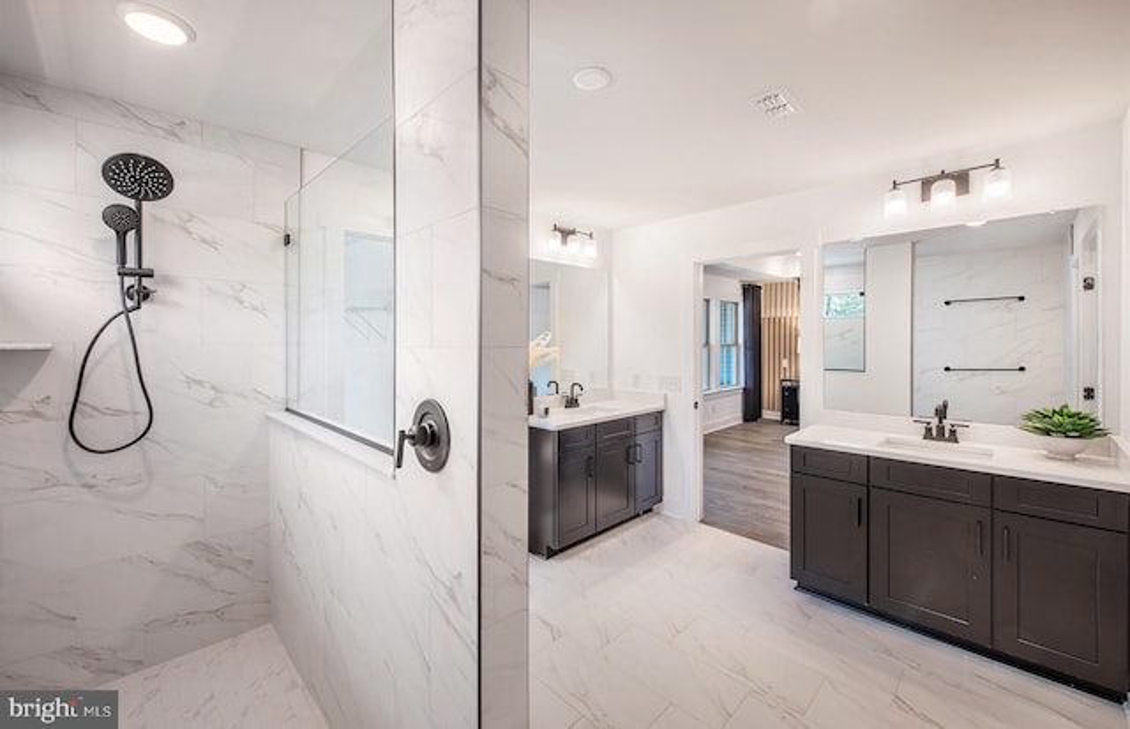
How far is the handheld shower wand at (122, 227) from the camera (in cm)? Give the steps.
Opposite edges: (106, 206), (126, 266)
True span ≈ 26.9 cm
Span in the image = √((126 - 106)² + (266 - 206)²) = 63 px
Focal length ≈ 470 px
Depth = focal length · true span / span in the image = 470 · 26.9 / 63 = 200.7 cm
